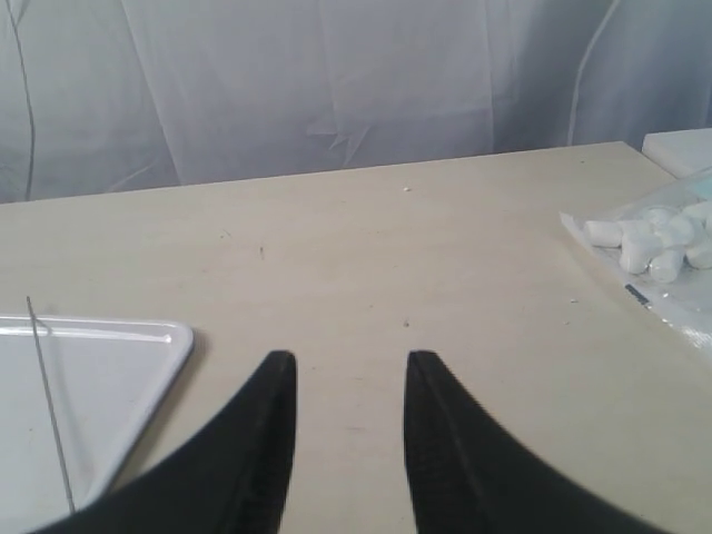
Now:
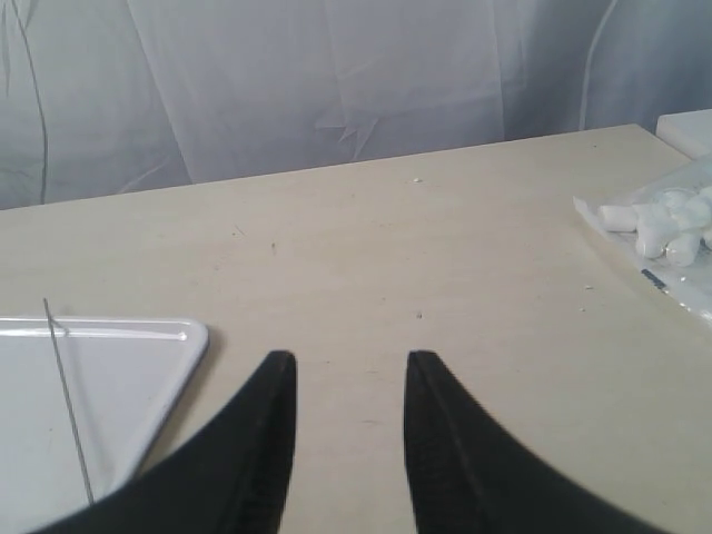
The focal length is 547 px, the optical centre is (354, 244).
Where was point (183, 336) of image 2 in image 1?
[168, 339]
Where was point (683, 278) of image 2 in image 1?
[666, 294]
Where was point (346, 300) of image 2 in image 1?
[334, 307]
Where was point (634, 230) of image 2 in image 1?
[619, 246]
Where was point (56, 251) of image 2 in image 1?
[40, 249]
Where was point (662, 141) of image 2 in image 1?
[648, 159]
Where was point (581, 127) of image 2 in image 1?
[569, 142]
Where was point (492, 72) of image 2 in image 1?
[483, 86]
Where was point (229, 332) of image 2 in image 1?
[215, 335]
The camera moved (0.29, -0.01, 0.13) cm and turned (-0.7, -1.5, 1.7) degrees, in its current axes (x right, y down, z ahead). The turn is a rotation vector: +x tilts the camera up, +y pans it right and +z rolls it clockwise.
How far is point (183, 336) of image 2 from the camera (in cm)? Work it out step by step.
Same point in image 1: (168, 339)
Lens distortion: small
Corrected for the turn = (168, 339) rotated by (0.7, 1.5, -1.7) degrees = (187, 337)
Disparity in x = 187 − 183 = 4 px, too small to triangulate
Depth by eye ≈ 43.1 cm
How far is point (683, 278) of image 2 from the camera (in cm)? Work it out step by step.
Same point in image 1: (666, 294)
Lens distortion: small
Corrected for the turn = (666, 294) rotated by (0.7, 1.5, -1.7) degrees = (686, 278)
Disparity in x = 686 − 683 = 3 px, too small to triangulate
Depth by eye ≈ 40.2 cm
